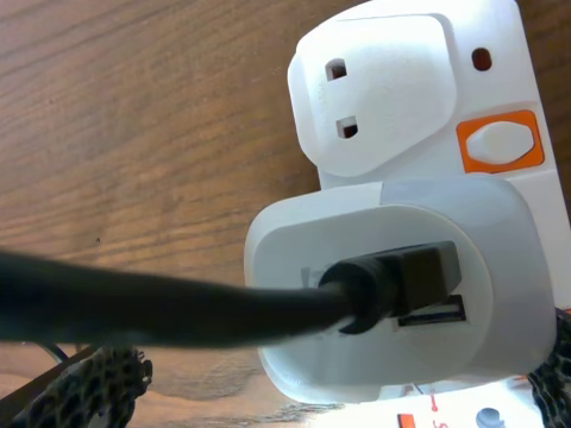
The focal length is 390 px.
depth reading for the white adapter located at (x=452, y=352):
7.5 cm
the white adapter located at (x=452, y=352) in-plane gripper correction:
right by 2.7 cm; up by 1.5 cm
